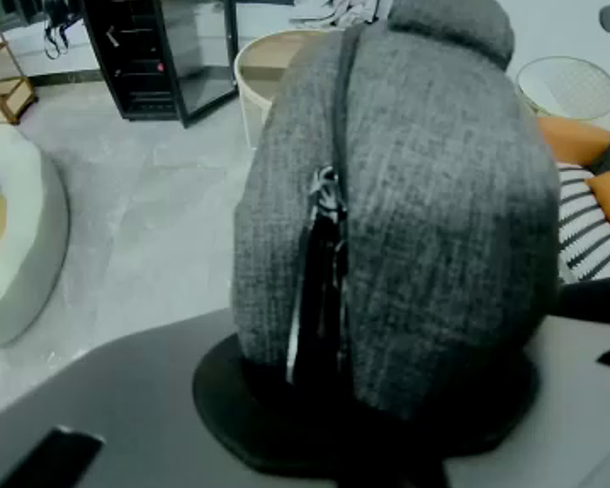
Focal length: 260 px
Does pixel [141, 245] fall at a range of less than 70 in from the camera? yes
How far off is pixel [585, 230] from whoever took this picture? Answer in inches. 22.4 in.
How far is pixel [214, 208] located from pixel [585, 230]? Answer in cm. The distance is about 135.5 cm.
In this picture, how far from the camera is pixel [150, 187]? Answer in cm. 100.7 cm from the camera.
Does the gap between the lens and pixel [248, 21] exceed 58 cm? yes
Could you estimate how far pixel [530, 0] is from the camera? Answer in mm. Looks like 563 mm.
